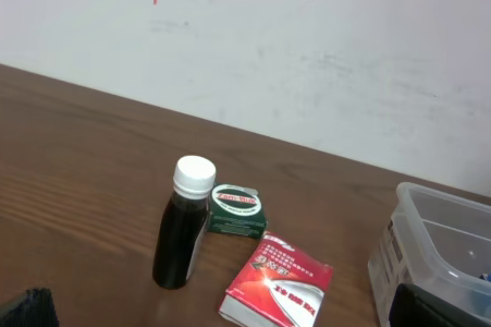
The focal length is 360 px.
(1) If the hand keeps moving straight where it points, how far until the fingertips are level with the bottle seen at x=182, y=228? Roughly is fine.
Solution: 15 cm.
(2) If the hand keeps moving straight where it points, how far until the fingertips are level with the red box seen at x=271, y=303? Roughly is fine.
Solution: 13 cm.
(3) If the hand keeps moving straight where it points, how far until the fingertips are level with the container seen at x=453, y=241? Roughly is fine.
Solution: 19 cm.
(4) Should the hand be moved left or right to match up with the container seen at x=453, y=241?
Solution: Right.
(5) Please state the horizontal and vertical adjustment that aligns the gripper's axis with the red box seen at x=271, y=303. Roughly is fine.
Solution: Right by 4 cm and down by 13 cm.
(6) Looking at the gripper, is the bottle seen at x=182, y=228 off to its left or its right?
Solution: Left.
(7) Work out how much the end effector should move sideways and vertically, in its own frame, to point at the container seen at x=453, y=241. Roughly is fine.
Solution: Right by 22 cm and down by 12 cm.
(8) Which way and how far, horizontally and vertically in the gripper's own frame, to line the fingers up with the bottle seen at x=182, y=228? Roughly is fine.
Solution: Left by 2 cm and down by 8 cm.
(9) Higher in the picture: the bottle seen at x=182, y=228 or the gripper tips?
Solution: The bottle seen at x=182, y=228.
